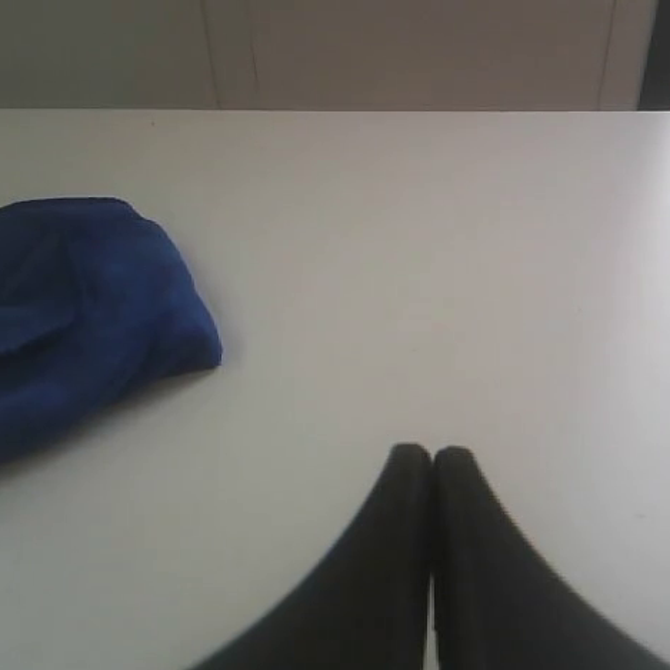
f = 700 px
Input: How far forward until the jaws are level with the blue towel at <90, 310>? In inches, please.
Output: about 10.1 in
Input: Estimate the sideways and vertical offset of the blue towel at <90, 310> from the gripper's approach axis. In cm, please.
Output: 17.8 cm to the left, 6.0 cm down
